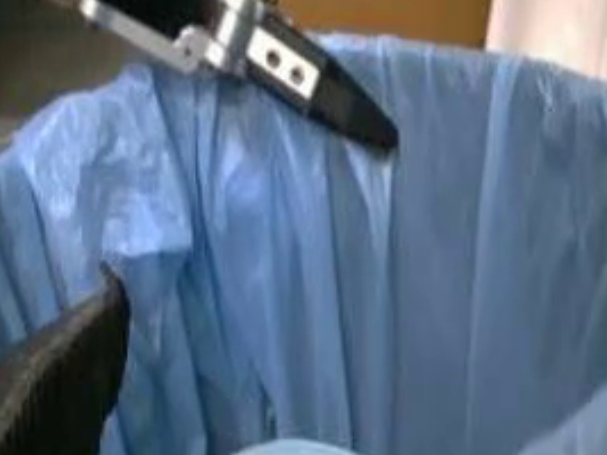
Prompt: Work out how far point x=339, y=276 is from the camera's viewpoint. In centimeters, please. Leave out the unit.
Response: 31.9

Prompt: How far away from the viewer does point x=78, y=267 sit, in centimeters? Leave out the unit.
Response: 28.0

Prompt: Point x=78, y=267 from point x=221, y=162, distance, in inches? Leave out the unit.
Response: 2.6

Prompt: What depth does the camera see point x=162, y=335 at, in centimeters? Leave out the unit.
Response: 31.2

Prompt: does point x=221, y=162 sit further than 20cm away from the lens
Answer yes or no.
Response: Yes

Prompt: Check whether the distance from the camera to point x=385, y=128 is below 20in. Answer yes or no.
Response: Yes

